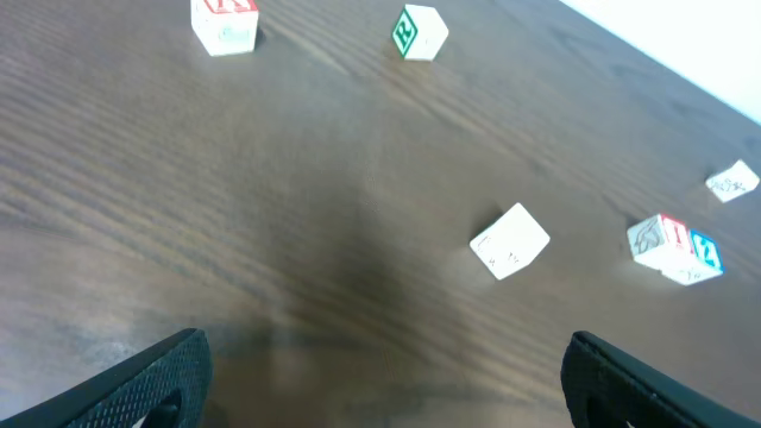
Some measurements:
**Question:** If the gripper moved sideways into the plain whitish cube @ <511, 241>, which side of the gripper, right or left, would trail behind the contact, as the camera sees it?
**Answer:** Left.

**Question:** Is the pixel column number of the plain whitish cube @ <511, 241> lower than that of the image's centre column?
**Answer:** No.

